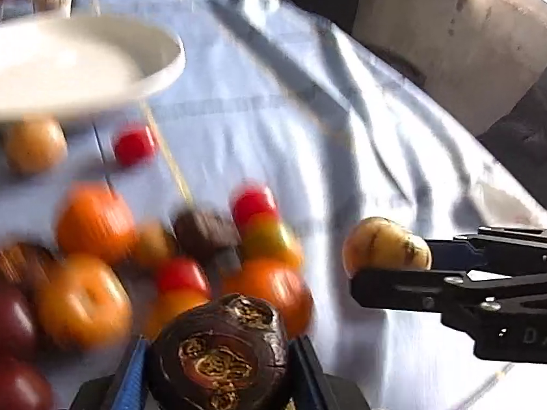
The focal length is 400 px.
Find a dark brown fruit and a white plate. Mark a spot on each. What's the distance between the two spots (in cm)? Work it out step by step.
Dark brown fruit: pixel (218, 381), depth ≈ 11.1 cm
White plate: pixel (63, 67), depth ≈ 37.6 cm
Offset across the image ≈ 28.6 cm
Depth offset = 37.6 - 11.1 = 26.5 cm
Distance = sqrt(offset across the image^2 + depth offset^2) = sqrt(28.6^2 + 26.5^2) = 39.0 cm
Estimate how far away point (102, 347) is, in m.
0.195
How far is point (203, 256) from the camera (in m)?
0.224
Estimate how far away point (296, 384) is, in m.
0.111
